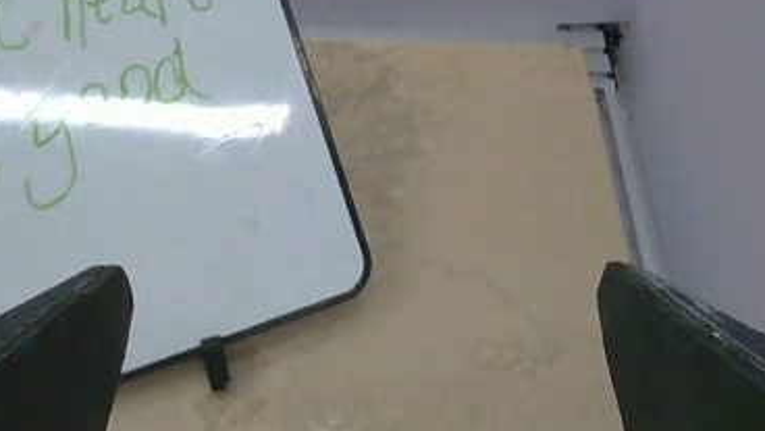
**If we only count the gripper's forward direction, how far is the whiteboard seen at [3, 140] from the fingertips, in mm?**
260 mm

